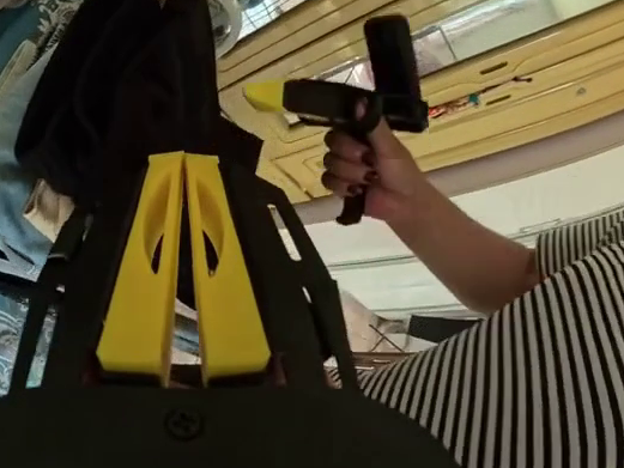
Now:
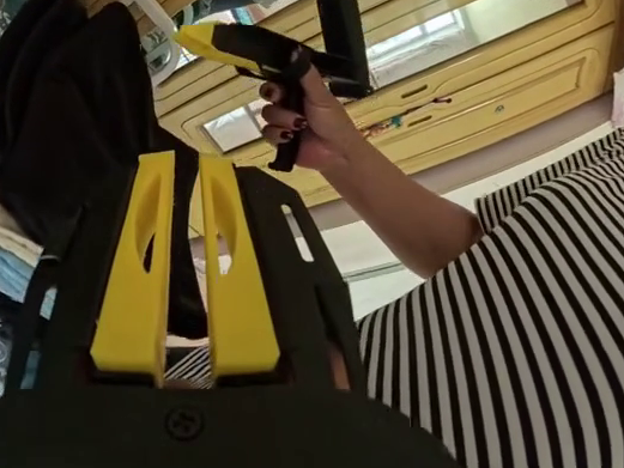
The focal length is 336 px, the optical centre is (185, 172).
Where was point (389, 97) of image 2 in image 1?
[468, 72]
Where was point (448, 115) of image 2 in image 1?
[528, 95]
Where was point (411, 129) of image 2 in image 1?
[490, 108]
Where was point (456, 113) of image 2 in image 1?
[537, 93]
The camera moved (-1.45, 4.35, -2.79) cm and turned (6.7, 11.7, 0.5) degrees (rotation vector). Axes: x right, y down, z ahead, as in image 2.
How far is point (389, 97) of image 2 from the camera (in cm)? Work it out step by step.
Match in image 1: (468, 72)
Lens distortion: too large to triangulate
Depth by eye ≈ 92.3 cm
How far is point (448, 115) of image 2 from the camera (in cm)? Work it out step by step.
Match in image 1: (528, 95)
Lens distortion: too large to triangulate
Depth by eye ≈ 92.6 cm
